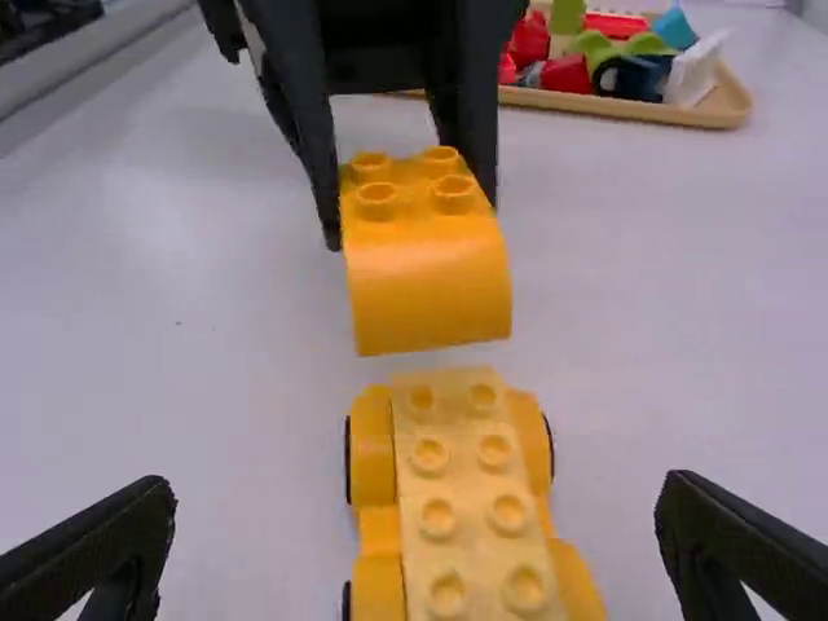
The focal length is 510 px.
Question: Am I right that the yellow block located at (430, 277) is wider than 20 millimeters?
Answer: Yes

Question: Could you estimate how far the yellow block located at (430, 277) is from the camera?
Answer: 97 millimeters

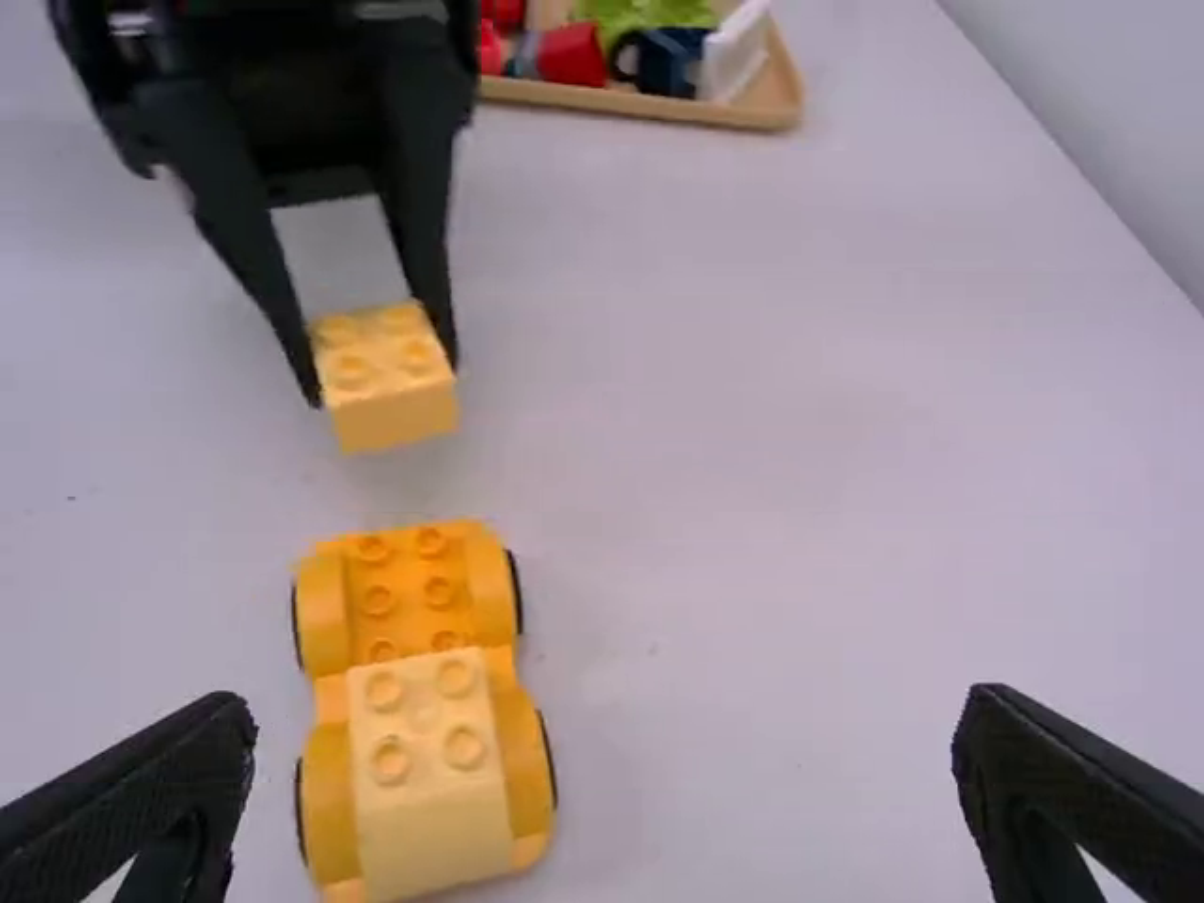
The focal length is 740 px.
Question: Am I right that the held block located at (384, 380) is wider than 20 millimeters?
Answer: Yes

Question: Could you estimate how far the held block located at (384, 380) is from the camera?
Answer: 183 millimeters

